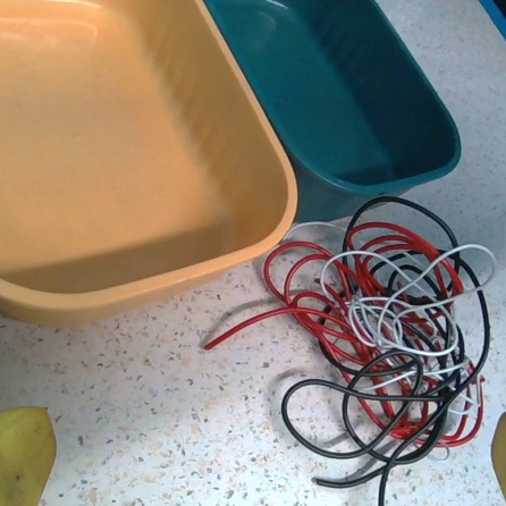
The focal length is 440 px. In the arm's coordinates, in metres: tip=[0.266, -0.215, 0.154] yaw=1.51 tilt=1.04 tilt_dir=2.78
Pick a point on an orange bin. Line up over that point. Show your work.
Orange bin: at (98, 165)
Spot straight below the gripper: (138, 473)
Offset right in the picture ≈ -0.049 m
Offset up in the picture ≈ 0.162 m
Picture right, in the arm's axes = (cos(yaw), sin(yaw)) = (cos(1.51), sin(1.51)) = (0.061, 0.998)
Picture up, in the arm's axes = (-sin(yaw), cos(yaw)) = (-0.998, 0.061)
Move = offset right × picture right + offset up × picture up = -0.049 × (0.061, 0.998) + 0.162 × (-0.998, 0.061) = (-0.165, -0.039) m
Target = tip + move = (0.266, -0.215) + (-0.165, -0.039) = (0.101, -0.254) m
Length of the move = √((-0.165)² + (-0.039)²) = 0.170 m
Already lined up (within 0.02 m)? 0.170 ≥ 0.02, so no
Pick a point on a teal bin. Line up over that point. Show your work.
Teal bin: at (364, 129)
Spot straight below the gripper: (138, 473)
Offset right in the picture ≈ 0.149 m
Offset up in the picture ≈ 0.273 m
Picture right, in the arm's axes = (cos(yaw), sin(yaw)) = (cos(1.51), sin(1.51)) = (0.061, 0.998)
Picture up, in the arm's axes = (-sin(yaw), cos(yaw)) = (-0.998, 0.061)
Move = offset right × picture right + offset up × picture up = 0.149 × (0.061, 0.998) + 0.273 × (-0.998, 0.061) = (-0.263, 0.165) m
Target = tip + move = (0.266, -0.215) + (-0.263, 0.165) = (0.003, -0.050) m
Length of the move = √((-0.263)² + 0.165²) = 0.310 m
Already lined up (within 0.02 m)? 0.310 ≥ 0.02, so no
